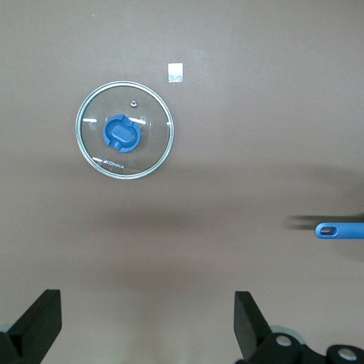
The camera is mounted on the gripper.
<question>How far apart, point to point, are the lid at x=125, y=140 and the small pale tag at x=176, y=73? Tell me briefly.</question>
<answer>149mm or so.</answer>
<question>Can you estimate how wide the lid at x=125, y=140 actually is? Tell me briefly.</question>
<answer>About 172mm, judging by the image.</answer>
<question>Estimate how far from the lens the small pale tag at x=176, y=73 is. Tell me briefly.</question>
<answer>Looks like 506mm.</answer>
